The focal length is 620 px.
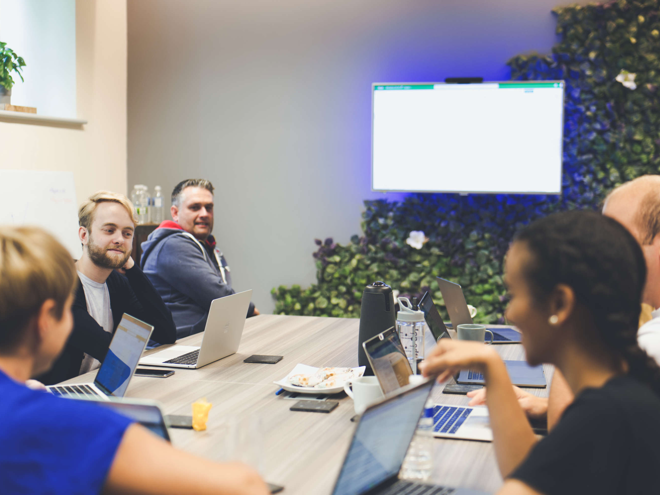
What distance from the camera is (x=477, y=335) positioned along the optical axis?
80.4 inches

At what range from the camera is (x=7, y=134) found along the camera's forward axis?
3447 millimetres

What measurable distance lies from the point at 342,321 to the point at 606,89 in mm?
2267

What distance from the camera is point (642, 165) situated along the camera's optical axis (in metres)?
3.78

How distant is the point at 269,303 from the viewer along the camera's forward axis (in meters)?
4.49

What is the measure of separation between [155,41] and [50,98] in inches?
37.1

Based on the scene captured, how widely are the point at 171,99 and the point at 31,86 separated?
3.11 ft

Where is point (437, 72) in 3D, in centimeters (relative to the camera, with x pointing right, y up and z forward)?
(70, 114, 406)

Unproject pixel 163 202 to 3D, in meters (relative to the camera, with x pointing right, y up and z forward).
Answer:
(-1.21, 0.33, 4.51)

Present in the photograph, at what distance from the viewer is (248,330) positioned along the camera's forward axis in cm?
264

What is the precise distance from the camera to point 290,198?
4.37 m

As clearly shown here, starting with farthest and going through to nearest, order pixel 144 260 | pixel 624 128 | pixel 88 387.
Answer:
pixel 624 128 > pixel 144 260 > pixel 88 387

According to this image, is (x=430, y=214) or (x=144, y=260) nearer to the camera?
(x=144, y=260)

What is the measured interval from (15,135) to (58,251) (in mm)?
3013

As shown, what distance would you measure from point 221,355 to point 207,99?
9.21 feet

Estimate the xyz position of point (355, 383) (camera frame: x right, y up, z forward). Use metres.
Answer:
(0.06, -0.32, 1.48)

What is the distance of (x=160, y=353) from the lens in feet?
7.24

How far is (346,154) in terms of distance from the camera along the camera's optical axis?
4246 millimetres

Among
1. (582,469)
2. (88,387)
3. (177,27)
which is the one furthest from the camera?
(177,27)

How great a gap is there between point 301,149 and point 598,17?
80.4 inches

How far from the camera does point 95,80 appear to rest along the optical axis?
162 inches

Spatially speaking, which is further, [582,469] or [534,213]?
[534,213]

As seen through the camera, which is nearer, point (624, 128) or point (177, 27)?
point (624, 128)
